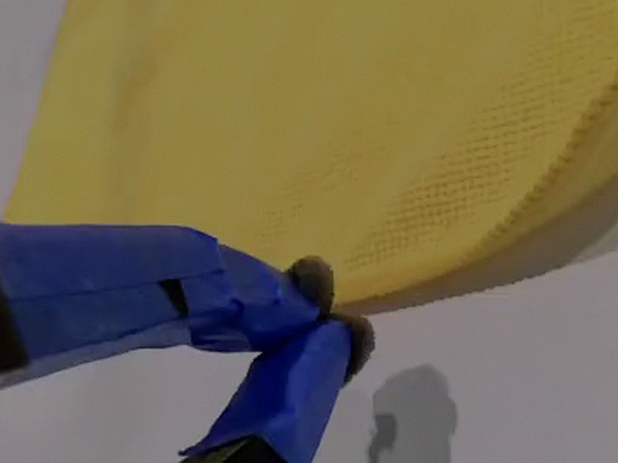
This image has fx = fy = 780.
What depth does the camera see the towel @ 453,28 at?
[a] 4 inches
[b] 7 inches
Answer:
[b] 7 inches
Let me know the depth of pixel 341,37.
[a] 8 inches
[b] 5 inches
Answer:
[a] 8 inches
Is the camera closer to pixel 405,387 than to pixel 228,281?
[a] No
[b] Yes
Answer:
[a] No
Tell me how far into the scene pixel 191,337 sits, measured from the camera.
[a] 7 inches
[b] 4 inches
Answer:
[b] 4 inches
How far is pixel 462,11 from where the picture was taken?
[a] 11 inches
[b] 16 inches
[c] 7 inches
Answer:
[c] 7 inches
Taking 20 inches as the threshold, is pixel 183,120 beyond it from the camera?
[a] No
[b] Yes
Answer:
[a] No
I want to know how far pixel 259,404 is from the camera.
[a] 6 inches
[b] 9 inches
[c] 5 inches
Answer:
[c] 5 inches
